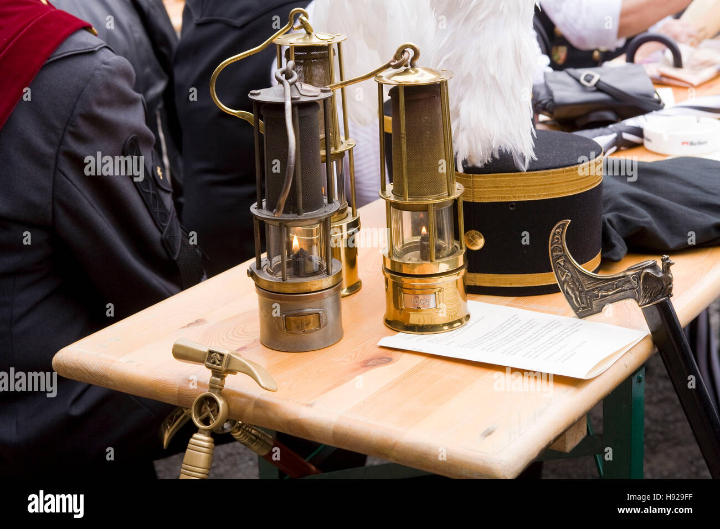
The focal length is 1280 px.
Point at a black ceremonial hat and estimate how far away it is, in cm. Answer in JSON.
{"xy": [531, 215], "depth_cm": 133.2}
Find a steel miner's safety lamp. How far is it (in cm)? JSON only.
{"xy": [295, 218], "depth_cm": 119.4}
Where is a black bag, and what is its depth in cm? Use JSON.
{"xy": [596, 96], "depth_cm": 189.4}
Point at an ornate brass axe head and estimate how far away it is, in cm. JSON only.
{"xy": [610, 285], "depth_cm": 126.1}
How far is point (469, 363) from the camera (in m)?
1.21
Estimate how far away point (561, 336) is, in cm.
124.1
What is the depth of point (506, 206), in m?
1.33
